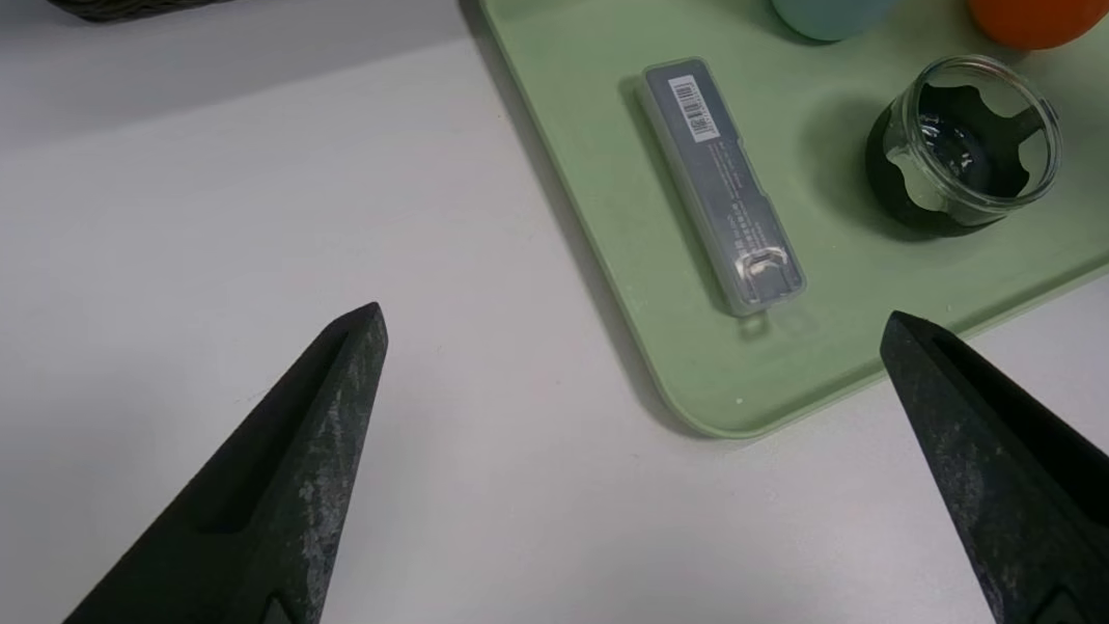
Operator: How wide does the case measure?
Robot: approx. 0.036 metres
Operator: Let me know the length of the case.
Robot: approx. 0.124 metres
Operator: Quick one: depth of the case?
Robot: approx. 0.303 metres
